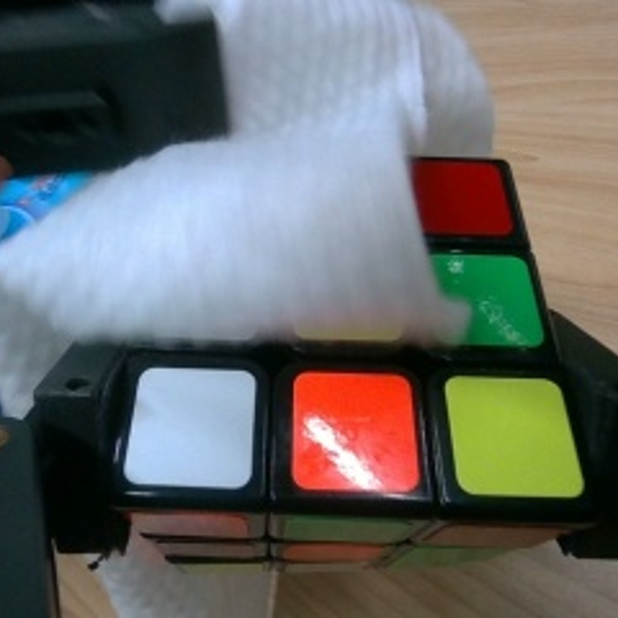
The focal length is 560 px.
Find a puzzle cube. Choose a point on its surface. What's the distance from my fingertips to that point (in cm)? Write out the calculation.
Where the fingertips would meet: pixel (310, 351), depth ≈ 11.2 cm
Puzzle cube: pixel (341, 426), depth ≈ 7.2 cm
Ahead = object depth − fingertip depth = 7.2 − 11.2 = -4.0 cm
Right of the fingertips ≈ 0.1 cm
Down from the fingertips ≈ 0.7 cm
Distance = √(ahead² + right² + down²) = √((-4.0)² + 0.1² + 0.7²) = 4.1 cm
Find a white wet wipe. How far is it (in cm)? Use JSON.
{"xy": [238, 243], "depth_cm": 8.8}
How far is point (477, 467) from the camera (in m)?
0.069
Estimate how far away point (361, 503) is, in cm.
6.8
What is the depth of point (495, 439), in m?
0.071
